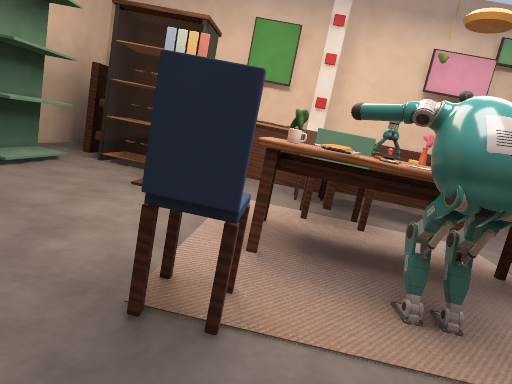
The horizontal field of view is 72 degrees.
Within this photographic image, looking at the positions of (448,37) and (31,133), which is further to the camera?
(448,37)

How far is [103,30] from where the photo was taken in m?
5.734

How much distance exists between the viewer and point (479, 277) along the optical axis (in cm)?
261.8

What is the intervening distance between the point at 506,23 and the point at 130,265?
4.532 metres

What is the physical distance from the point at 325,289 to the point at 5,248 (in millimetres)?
1572

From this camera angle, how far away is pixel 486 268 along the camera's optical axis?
9.540 feet

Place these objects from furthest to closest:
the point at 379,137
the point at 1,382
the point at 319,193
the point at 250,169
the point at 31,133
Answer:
the point at 379,137, the point at 250,169, the point at 319,193, the point at 31,133, the point at 1,382

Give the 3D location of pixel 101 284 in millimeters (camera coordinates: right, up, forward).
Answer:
(-654, -392, 1482)

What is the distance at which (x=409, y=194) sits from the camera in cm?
211.2

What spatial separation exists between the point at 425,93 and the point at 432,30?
945 millimetres

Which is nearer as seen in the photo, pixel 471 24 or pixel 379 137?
pixel 471 24

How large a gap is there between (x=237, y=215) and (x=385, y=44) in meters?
5.362

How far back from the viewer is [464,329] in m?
1.714

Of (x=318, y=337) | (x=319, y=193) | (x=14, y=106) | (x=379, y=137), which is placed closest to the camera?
(x=318, y=337)

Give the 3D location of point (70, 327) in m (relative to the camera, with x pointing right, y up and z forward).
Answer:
(-0.622, -0.454, 1.173)

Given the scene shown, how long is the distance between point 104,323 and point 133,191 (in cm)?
207.6

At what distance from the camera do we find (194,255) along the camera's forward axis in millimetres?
1962

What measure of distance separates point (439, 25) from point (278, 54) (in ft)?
8.221

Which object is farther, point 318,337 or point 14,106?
point 14,106

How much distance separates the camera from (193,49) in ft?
10.955

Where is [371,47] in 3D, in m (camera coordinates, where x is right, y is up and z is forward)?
(1.829, 2.288, 5.539)

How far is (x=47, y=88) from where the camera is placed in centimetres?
474.6

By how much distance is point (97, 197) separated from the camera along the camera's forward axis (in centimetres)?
275.2
